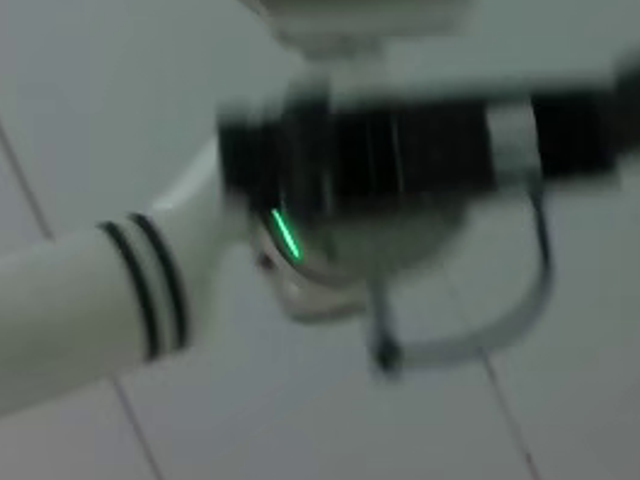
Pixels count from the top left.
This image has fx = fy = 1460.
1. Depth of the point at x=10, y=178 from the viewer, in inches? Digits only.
52.5
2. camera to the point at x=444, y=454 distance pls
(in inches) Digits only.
56.6
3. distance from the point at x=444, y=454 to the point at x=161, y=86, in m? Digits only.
0.452
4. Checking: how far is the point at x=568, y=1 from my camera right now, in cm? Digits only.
131.0
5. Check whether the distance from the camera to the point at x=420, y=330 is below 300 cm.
yes
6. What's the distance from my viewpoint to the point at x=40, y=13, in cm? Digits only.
131.4
